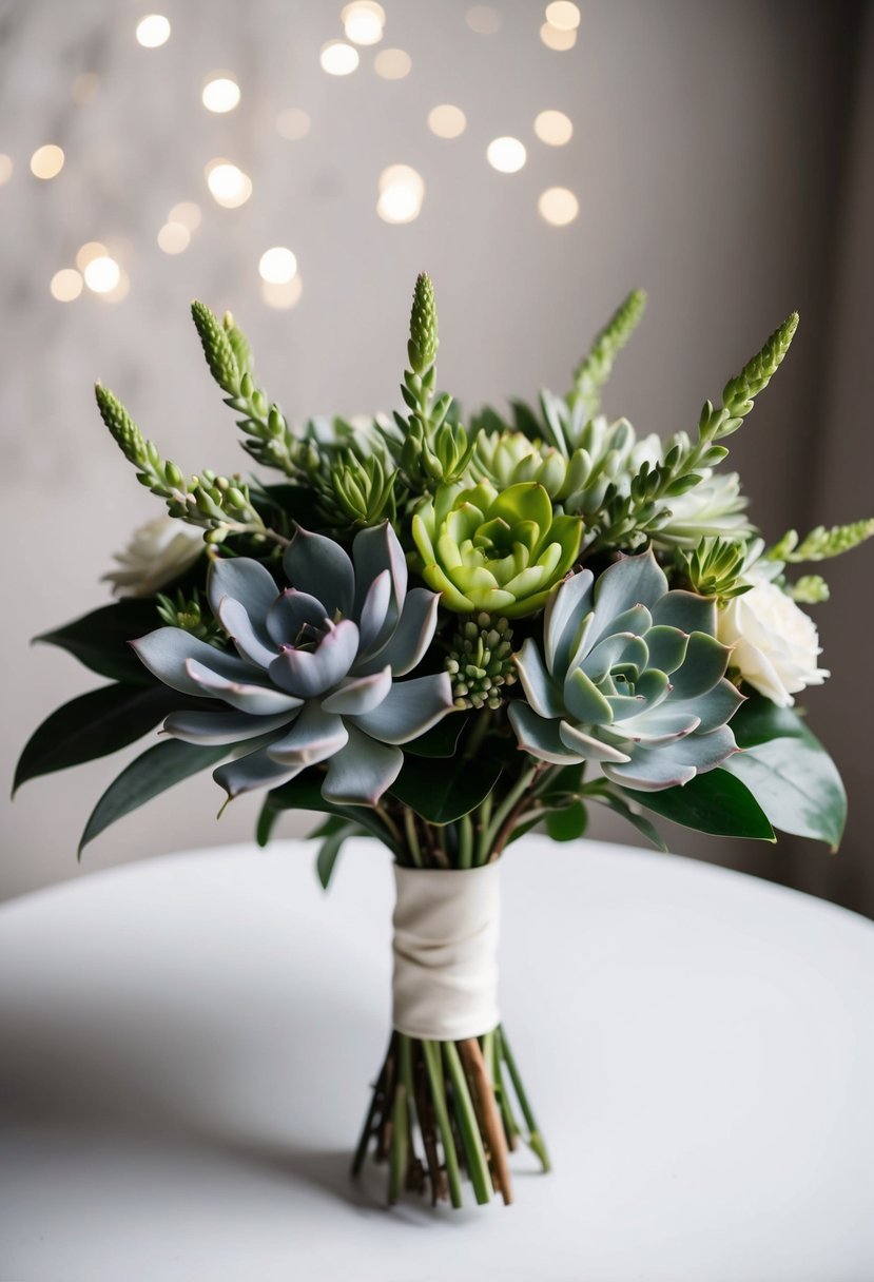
how big is the green bud cluster near (178, 487) lengthwise
3.1 inches
how wide would u say the bundled stem near (447, 1118) is
2.8 inches
Camera distance of the green foliage leaf near (95, 727)?
28.0 inches
I need the length of the white fabric wrap.
2.8 inches
Give me the direct distance from the wedding bouquet near (458, 674) to the white fabric wrap near (446, 953).
5.8 inches
If I drew a straight line from the bundled stem near (447, 1118) to the green foliage leaf near (95, 727), how long would it be?
8.5 inches
